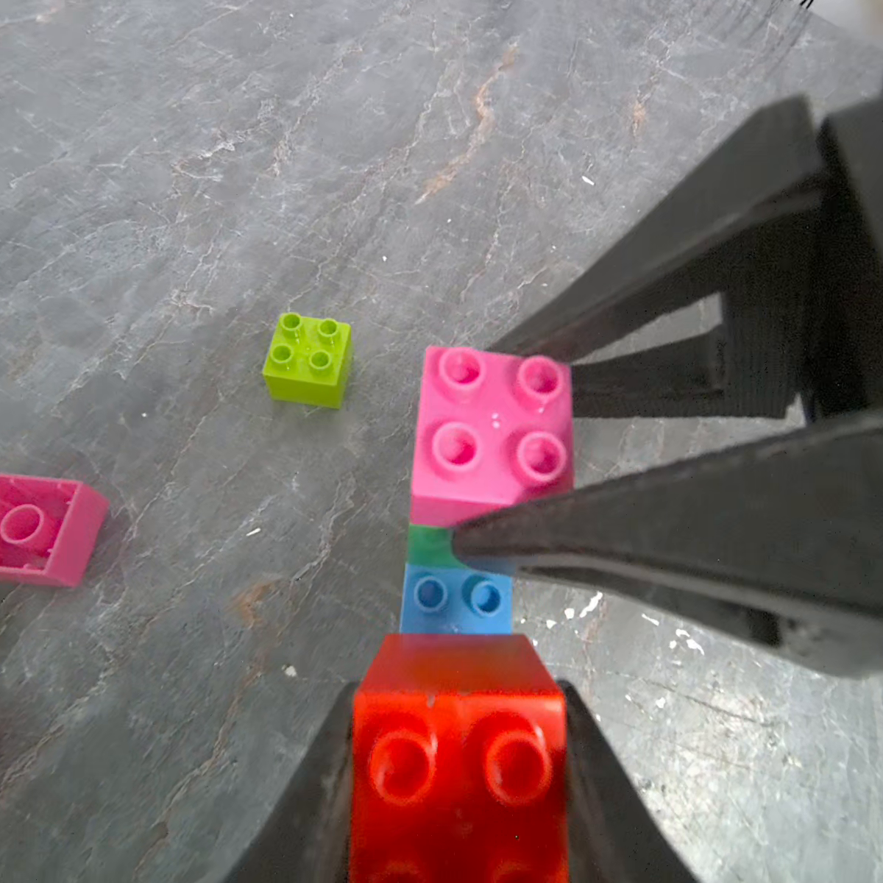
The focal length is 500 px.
Prompt: In a NumPy image array indexed as img[row, col] with row 0 at the top, is the row index of the blue brick at 454,599 larger than that of the green brick at 311,347?
Response: yes

Prompt: Suppose a toss meant for the red square lego brick at 458,700 hit the green brick at 311,347 instead. Did it go wide to the right or left of the target, as seen by the camera?
Response: left

Prompt: To approach the green brick at 311,347 from the side facing the red square lego brick at 458,700, do I come in from the right or left, in the camera view?
Response: right

Prompt: Someone says the green brick at 311,347 is farther from the camera than the red square lego brick at 458,700. Are they right?
Response: yes

